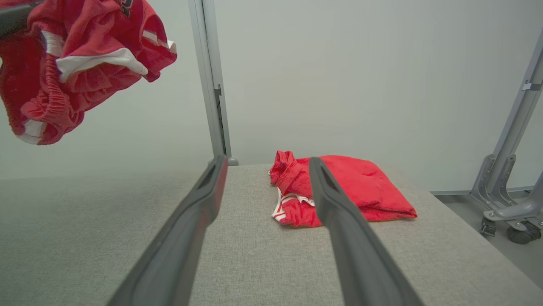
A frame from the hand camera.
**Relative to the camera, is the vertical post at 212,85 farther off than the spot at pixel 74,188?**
Yes

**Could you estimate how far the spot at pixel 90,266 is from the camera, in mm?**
Approx. 227 mm

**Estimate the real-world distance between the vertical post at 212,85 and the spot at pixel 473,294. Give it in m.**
Approx. 0.678 m

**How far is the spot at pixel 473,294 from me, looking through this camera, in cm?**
Approx. 18.7 cm

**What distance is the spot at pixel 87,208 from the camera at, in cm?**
Approx. 32.0 cm

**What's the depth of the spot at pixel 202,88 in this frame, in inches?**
Approx. 25.0 in

